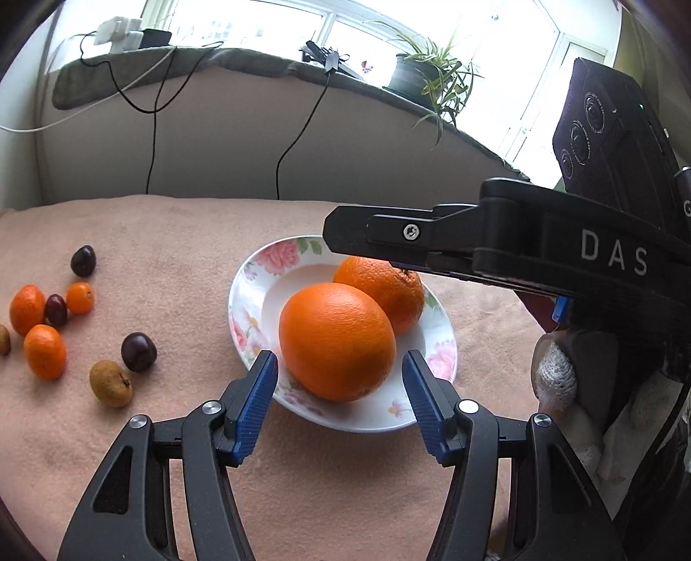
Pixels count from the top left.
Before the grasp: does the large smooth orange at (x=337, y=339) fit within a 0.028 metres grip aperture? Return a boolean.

false

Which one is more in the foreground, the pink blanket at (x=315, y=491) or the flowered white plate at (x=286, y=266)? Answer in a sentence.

Of the pink blanket at (x=315, y=491) and the flowered white plate at (x=286, y=266), nearest the camera position is the pink blanket.

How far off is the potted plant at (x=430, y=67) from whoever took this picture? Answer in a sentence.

Looking through the camera, the potted plant at (x=430, y=67) is about 0.366 metres away.

